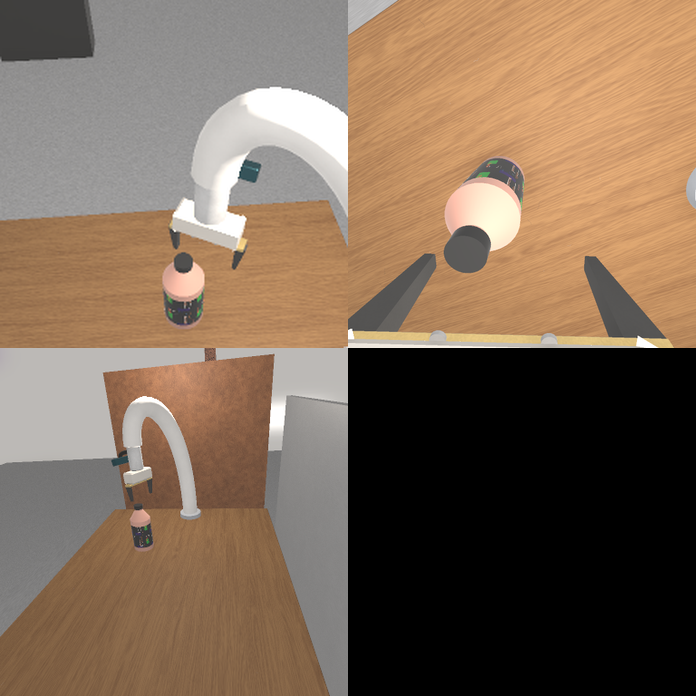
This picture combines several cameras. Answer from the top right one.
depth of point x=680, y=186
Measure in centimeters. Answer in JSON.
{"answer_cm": 28.8}

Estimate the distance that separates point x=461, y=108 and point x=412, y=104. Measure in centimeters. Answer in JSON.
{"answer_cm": 6.4}

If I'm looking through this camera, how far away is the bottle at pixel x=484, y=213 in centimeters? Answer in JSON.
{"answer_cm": 16.1}

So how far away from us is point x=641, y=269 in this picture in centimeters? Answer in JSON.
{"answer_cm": 33.0}

